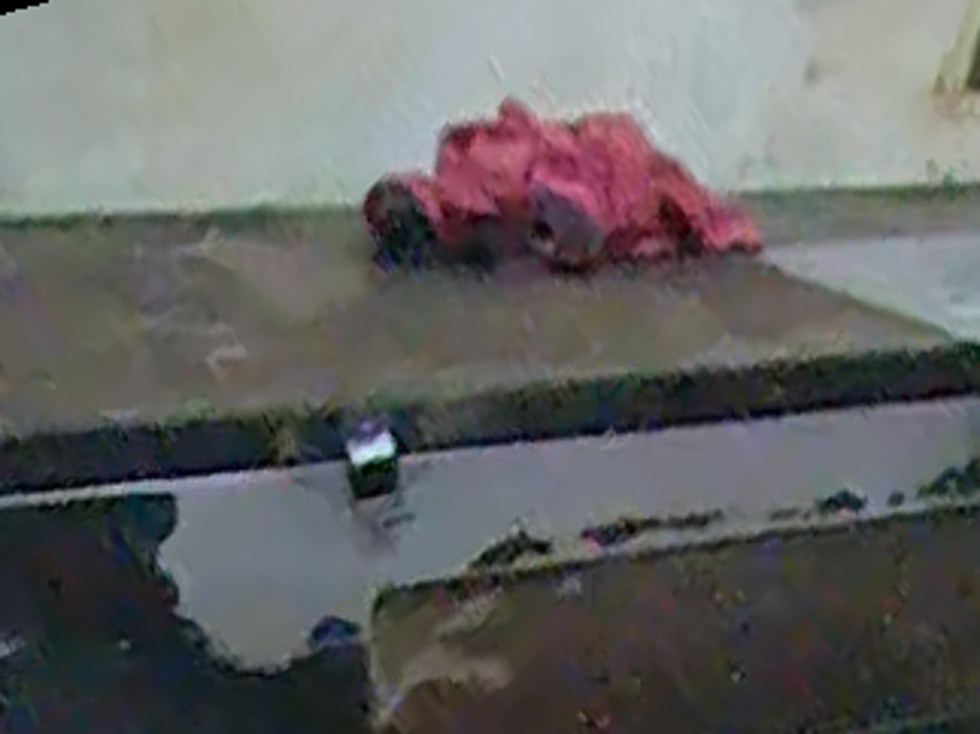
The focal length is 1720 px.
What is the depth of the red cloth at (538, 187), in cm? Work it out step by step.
Endpoints: (361, 214), (756, 227)
Actual size: about 28.9 cm
Size in pixels = sqrt((756 - 361)^2 + (227 - 214)^2) = 395 px
Depth = focal length * actual size / size in pixels = 1720 * 28.9 / 395 = 125.8 cm
